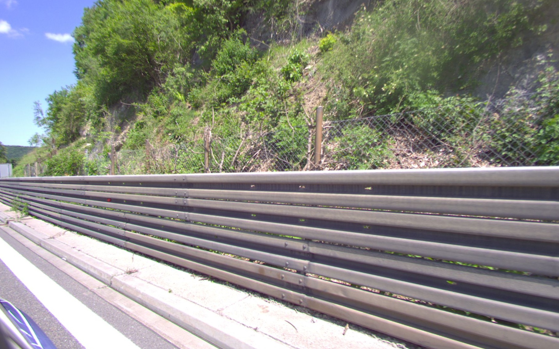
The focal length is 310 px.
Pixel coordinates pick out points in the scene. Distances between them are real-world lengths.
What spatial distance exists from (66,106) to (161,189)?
4672 cm

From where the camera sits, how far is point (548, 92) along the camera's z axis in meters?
5.02

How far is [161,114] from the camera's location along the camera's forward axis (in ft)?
56.6

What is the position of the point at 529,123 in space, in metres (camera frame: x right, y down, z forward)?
(3.58, -0.72, 4.49)

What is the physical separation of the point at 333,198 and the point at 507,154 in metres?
3.64

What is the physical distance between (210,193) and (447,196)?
2.54 metres

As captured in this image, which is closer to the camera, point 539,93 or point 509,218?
point 509,218

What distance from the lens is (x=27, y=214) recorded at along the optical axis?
10.9m

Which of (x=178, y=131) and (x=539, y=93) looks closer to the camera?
(x=539, y=93)

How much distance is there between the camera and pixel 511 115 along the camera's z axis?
4.72m

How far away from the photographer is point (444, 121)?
542 cm

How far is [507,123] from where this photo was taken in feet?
15.9

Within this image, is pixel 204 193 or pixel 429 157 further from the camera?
pixel 429 157

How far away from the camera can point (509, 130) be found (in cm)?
467

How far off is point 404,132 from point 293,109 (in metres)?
2.96

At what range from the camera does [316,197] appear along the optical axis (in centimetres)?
275

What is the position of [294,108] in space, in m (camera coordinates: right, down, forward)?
(0.38, -1.68, 7.99)

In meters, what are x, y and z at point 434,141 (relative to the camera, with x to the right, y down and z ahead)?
(2.75, -0.57, 5.52)

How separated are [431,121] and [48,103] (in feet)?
172

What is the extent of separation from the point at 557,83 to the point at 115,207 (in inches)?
277

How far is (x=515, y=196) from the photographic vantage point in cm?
188

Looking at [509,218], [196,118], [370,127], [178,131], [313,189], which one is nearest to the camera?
[509,218]

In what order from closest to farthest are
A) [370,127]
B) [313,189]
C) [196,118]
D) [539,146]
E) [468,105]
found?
1. [313,189]
2. [539,146]
3. [468,105]
4. [370,127]
5. [196,118]
